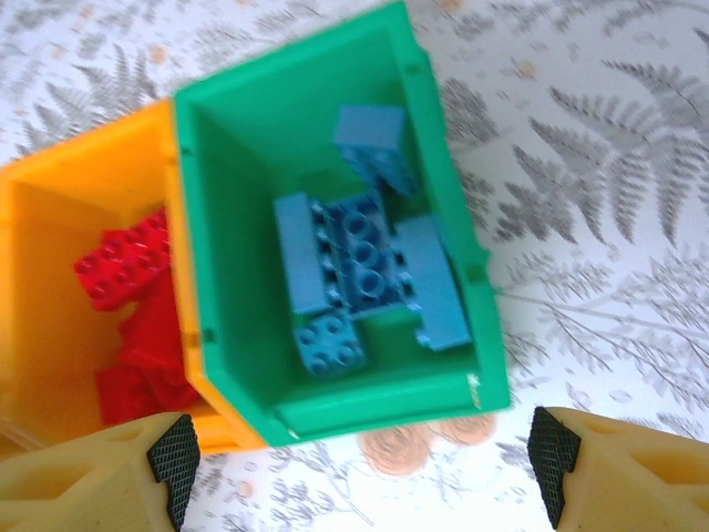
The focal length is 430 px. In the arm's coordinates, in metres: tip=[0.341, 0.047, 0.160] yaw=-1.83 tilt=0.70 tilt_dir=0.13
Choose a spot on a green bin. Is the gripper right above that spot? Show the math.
Green bin: pixel (255, 144)
Going straight down, the gripper lands at: (433, 391)
Gap right in the picture ≈ -0.099 m
Gap up in the picture ≈ 0.138 m
Picture right, in the arm's axes = (cos(yaw), sin(yaw)) = (cos(-1.83), sin(-1.83)) = (-0.256, -0.967)
Picture up, in the arm's axes = (-sin(yaw), cos(yaw)) = (0.967, -0.256)
Move = gap right * picture right + gap up * picture up = -0.099 * (-0.256, -0.967) + 0.138 * (0.967, -0.256) = (0.159, 0.060) m
New position = tip + move = (0.341, 0.047) + (0.159, 0.060) = (0.500, 0.107) m
Distance to move = sqrt(0.159^2 + 0.060^2) = 0.170 m
Lined up (within 0.02 m)? 0.170 >= 0.02, so no
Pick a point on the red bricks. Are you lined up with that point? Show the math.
Red bricks: pixel (122, 266)
Going straight down, the gripper lands at: (433, 391)
Gap right in the picture ≈ -0.168 m
Gap up in the picture ≈ 0.066 m
Picture right, in the arm's axes = (cos(yaw), sin(yaw)) = (cos(-1.83), sin(-1.83)) = (-0.256, -0.967)
Picture up, in the arm's axes = (-sin(yaw), cos(yaw)) = (0.967, -0.256)
Move = gap right * picture right + gap up * picture up = -0.168 * (-0.256, -0.967) + 0.066 * (0.967, -0.256) = (0.107, 0.146) m
New position = tip + move = (0.341, 0.047) + (0.107, 0.146) = (0.448, 0.193) m
Distance to move = sqrt(0.107^2 + 0.146^2) = 0.181 m
Lined up (within 0.02 m)? 0.181 >= 0.02, so no
